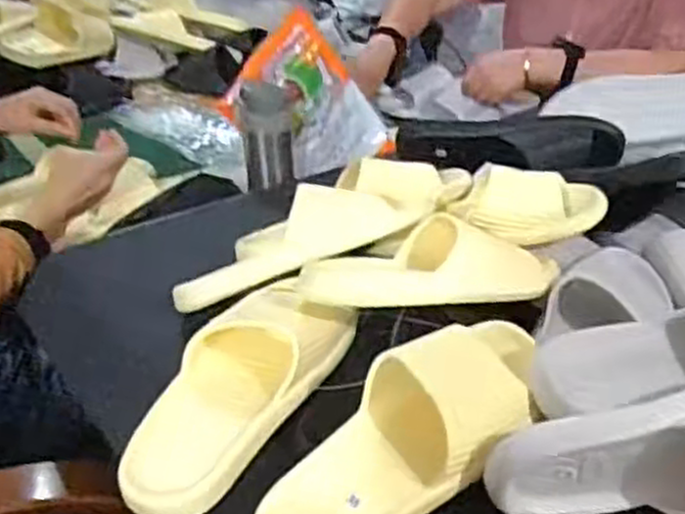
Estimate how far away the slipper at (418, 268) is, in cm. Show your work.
Edge pixels: (297, 283), (556, 270)
True size across the line of sight ≈ 22.2 cm
Size in pixels = √((556 - 297)² + (283 - 270)²) = 259 px
Focal length ≈ 780 px
Depth = focal length × true size / size in pixels = 780 × 22.2 / 259 = 66.9 cm
